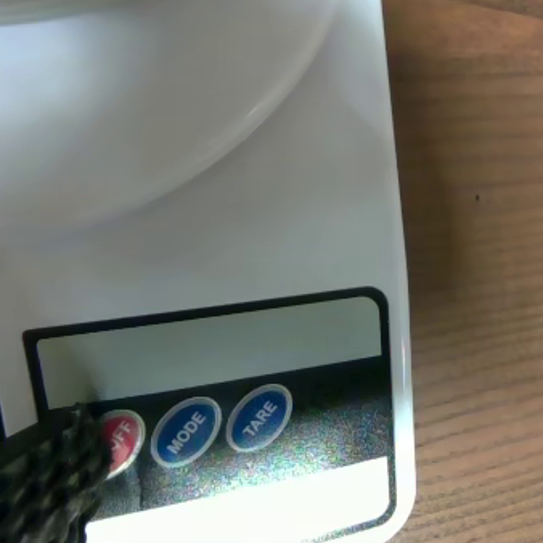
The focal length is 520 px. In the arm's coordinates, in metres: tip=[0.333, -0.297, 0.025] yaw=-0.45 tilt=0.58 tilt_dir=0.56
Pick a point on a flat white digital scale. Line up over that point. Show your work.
Flat white digital scale: pixel (314, 248)
Spot straight below the gripper: (322, 424)
Error right in the picture ≈ -0.003 m
Error up in the picture ≈ 0.036 m
Picture right, in the arm's axes = (cos(yaw), sin(yaw)) = (cos(-0.45), sin(-0.45)) = (0.900, -0.435)
Picture up, in the arm's axes = (-sin(yaw), cos(yaw)) = (0.435, 0.900)
Move = error right × picture right + error up × picture up = -0.003 × (0.900, -0.435) + 0.036 × (0.435, 0.900) = (0.013, 0.034) m
Goal = tip + move = (0.333, -0.297) + (0.013, 0.034) = (0.346, -0.263) m
Length of the move = √(0.013² + 0.034²) = 0.036 m
Lined up already (within 0.02 m)? 0.036 ≥ 0.02, so no
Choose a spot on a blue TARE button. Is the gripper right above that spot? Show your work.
Blue TARE button: pixel (257, 418)
Spot straight below the gripper: (322, 424)
Error right in the picture ≈ -0.013 m
Error up in the picture ≈ 0.002 m
Picture right, in the arm's axes = (cos(yaw), sin(yaw)) = (cos(-0.45), sin(-0.45)) = (0.900, -0.435)
Picture up, in the arm's axes = (-sin(yaw), cos(yaw)) = (0.435, 0.900)
Move = error right × picture right + error up × picture up = -0.013 × (0.900, -0.435) + 0.002 × (0.435, 0.900) = (-0.011, 0.007) m
Goal = tip + move = (0.333, -0.297) + (-0.011, 0.007) = (0.322, -0.290) m
Length of the move = √((-0.011)² + 0.007²) = 0.013 m
Lined up (within 0.02 m)? 0.013 < 0.02, so yes
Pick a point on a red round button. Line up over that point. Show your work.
Red round button: pixel (122, 439)
Spot straight below the gripper: (322, 424)
Error right in the picture ≈ -0.038 m
Error up in the picture ≈ -0.001 m
Picture right, in the arm's axes = (cos(yaw), sin(yaw)) = (cos(-0.45), sin(-0.45)) = (0.900, -0.435)
Picture up, in the arm's axes = (-sin(yaw), cos(yaw)) = (0.435, 0.900)
Move = error right × picture right + error up × picture up = -0.038 × (0.900, -0.435) + (-0.001) × (0.435, 0.900) = (-0.035, 0.016) m
Goal = tip + move = (0.333, -0.297) + (-0.035, 0.016) = (0.298, -0.281) m
Length of the move = √((-0.035)² + 0.016²) = 0.038 m
Lined up already (within 0.02 m)? 0.038 ≥ 0.02, so no
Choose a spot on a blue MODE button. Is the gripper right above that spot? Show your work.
Blue MODE button: pixel (188, 431)
Spot straight below the gripper: (322, 424)
Error right in the picture ≈ -0.027 m
Error up in the picture ≈ 0.000 m
Picture right, in the arm's axes = (cos(yaw), sin(yaw)) = (cos(-0.45), sin(-0.45)) = (0.900, -0.435)
Picture up, in the arm's axes = (-sin(yaw), cos(yaw)) = (0.435, 0.900)
Move = error right × picture right + error up × picture up = -0.027 × (0.900, -0.435) + 0.000 × (0.435, 0.900) = (-0.024, 0.012) m
Goal = tip + move = (0.333, -0.297) + (-0.024, 0.012) = (0.309, -0.285) m
Length of the move = √((-0.024)² + 0.012²) = 0.027 m
Lined up (within 0.02 m)? 0.027 ≥ 0.02, so no
